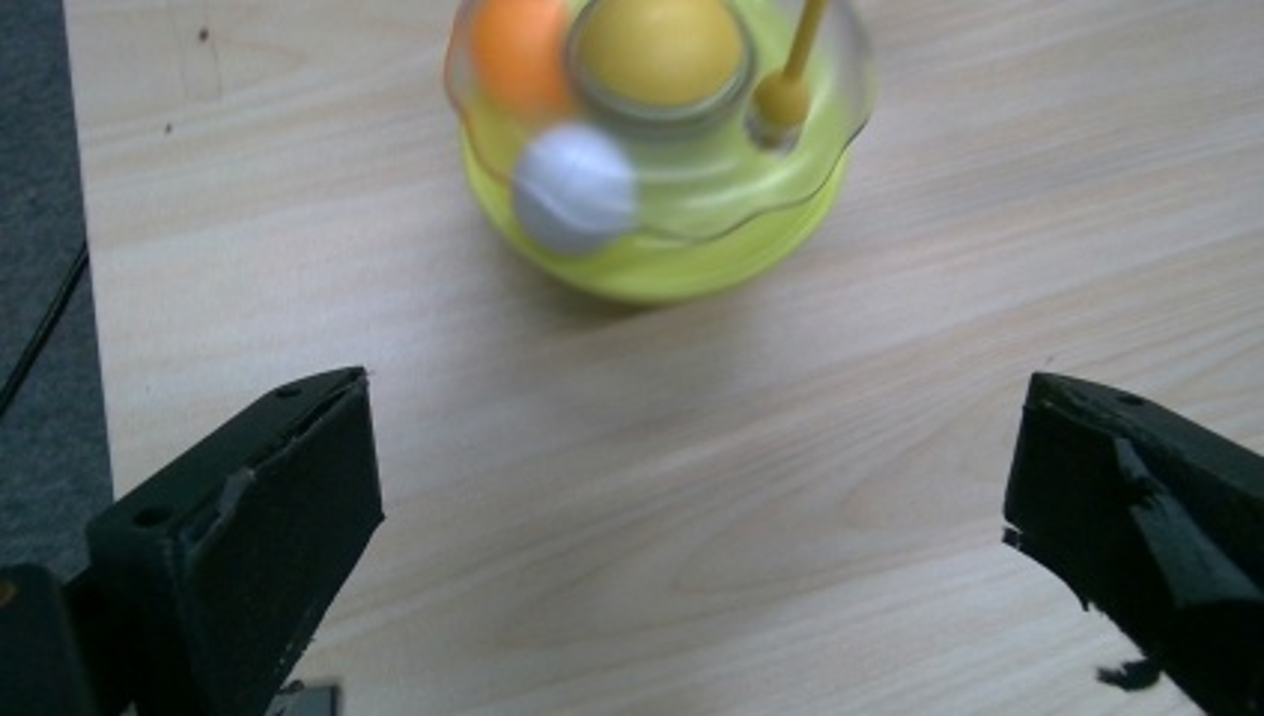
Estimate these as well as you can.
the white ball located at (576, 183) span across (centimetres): 2
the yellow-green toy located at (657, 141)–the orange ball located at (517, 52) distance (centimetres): 3
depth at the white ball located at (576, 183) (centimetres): 12
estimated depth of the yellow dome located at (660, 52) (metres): 0.12
